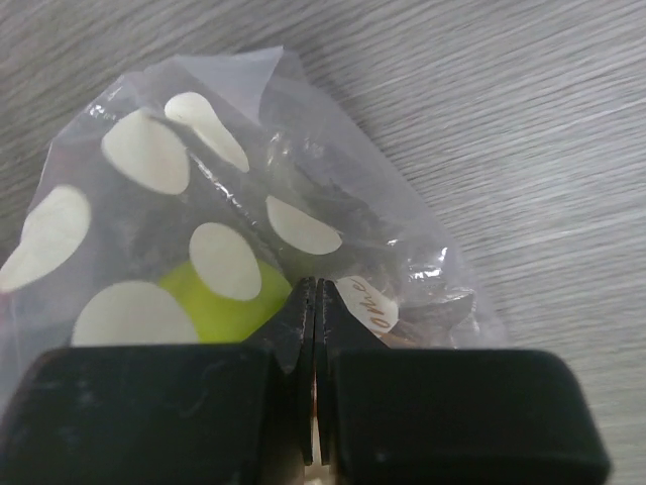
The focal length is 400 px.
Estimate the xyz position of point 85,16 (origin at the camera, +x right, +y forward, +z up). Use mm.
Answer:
(-94, 153, 88)

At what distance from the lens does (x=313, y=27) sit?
140 millimetres

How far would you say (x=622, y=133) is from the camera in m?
0.133

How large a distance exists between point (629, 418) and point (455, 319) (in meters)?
0.091

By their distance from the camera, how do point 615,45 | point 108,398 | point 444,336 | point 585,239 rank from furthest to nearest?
point 444,336 → point 585,239 → point 615,45 → point 108,398

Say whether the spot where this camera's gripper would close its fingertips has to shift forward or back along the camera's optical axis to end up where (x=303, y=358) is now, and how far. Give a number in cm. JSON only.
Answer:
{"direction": "back", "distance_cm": 7.3}

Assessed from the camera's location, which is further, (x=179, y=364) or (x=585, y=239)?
(x=585, y=239)

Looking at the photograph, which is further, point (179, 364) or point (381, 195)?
point (381, 195)

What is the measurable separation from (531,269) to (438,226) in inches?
1.62

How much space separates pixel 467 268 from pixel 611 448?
11.4 cm

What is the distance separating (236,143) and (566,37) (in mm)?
117

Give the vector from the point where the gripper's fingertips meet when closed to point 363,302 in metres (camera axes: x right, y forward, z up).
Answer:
(0.018, 0.006, -0.006)

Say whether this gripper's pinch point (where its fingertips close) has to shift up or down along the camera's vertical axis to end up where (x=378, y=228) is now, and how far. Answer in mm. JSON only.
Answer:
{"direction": "up", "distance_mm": 23}

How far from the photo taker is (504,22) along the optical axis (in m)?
0.128

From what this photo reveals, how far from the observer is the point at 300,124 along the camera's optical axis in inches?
5.93

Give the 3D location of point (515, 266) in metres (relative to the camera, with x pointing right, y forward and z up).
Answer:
(0.077, 0.158, -0.010)

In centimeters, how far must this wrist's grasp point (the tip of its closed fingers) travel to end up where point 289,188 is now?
4.1

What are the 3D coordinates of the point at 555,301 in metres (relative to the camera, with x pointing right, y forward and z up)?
(0.094, 0.160, -0.024)

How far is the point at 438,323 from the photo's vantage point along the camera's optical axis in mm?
168

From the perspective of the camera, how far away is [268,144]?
152 mm

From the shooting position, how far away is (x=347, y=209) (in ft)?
0.520

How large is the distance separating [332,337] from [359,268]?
0.243 feet

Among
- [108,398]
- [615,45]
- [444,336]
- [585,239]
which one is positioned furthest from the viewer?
[444,336]

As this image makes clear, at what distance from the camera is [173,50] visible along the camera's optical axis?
0.498ft

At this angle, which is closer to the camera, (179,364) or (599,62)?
(179,364)

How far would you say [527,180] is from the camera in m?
0.145

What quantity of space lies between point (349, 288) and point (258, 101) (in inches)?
3.11
